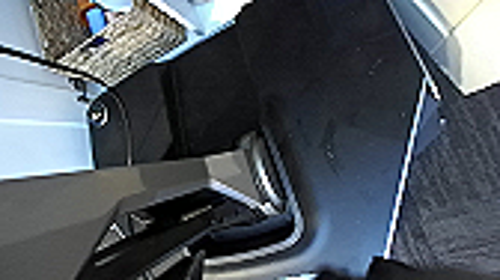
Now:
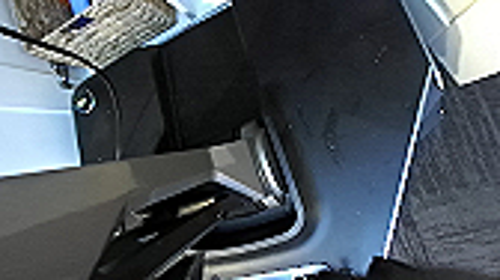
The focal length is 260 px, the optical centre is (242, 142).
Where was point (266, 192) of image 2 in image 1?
[263, 199]
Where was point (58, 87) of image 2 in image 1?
[75, 101]
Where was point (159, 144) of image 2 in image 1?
[166, 154]
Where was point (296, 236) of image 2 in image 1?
[293, 245]
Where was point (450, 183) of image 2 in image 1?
[461, 194]
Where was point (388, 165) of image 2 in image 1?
[385, 174]
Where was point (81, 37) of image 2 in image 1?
[98, 55]
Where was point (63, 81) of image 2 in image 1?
[81, 96]
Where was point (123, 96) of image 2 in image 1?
[133, 110]
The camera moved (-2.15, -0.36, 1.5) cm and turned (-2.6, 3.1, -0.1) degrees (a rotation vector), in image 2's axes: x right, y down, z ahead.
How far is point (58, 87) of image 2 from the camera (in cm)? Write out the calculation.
Same point in image 1: (75, 101)
Lens distortion: small
Without the rotation = (75, 101) rotated by (2.6, -3.1, 0.1) degrees = (53, 87)
Disparity in x = 53 − 58 = -5 px, too small to triangulate
Estimated depth ≈ 66.8 cm
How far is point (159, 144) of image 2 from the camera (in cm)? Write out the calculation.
Same point in image 1: (166, 154)
Lens distortion: small
Without the rotation = (166, 154) rotated by (2.6, -3.1, 0.1) degrees = (151, 142)
Disparity in x = 151 − 159 = -8 px, too small to triangulate
Estimated depth ≈ 48.4 cm
